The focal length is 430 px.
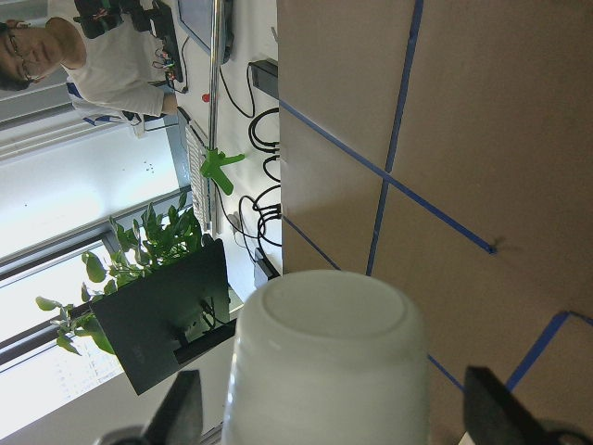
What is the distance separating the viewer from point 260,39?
0.787 metres

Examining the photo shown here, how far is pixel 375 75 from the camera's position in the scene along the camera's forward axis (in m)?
0.485

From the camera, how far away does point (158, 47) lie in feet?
3.960

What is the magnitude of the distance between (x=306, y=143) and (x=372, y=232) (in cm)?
17.1

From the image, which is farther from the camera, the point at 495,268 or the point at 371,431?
the point at 495,268

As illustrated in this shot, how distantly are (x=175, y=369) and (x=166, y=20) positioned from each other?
0.950 m

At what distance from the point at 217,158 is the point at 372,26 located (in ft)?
2.031

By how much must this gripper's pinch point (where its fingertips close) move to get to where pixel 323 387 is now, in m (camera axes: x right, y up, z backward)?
(-0.005, 0.014, 0.045)

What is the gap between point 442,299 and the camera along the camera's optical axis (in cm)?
55.0

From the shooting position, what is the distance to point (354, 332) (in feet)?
0.393

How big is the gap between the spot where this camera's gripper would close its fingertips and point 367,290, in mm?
47

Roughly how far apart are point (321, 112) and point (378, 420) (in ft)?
1.715

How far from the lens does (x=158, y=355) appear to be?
45.29 inches

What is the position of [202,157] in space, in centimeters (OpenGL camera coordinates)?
(-27.5, 18.7, -123.7)

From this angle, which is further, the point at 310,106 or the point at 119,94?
the point at 119,94

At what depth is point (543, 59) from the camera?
33.2cm

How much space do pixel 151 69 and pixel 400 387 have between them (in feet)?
5.259

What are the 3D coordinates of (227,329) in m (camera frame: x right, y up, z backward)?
(-0.191, -0.289, -1.162)

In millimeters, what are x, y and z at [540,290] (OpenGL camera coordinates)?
(238, -67, -422)

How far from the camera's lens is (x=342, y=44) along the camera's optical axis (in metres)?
0.508

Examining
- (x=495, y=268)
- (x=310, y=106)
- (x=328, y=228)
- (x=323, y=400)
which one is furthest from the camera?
(x=328, y=228)

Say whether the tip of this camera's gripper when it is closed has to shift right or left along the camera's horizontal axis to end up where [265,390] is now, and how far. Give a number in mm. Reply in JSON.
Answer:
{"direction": "left", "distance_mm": 21}

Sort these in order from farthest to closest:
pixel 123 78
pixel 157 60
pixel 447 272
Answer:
pixel 123 78 > pixel 157 60 > pixel 447 272

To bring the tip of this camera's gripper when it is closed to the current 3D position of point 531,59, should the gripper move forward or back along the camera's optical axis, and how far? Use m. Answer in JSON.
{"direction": "forward", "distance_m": 0.180}

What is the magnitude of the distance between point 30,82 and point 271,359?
1437 millimetres

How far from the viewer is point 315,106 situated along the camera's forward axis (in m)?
0.605

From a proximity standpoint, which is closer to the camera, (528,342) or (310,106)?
(528,342)
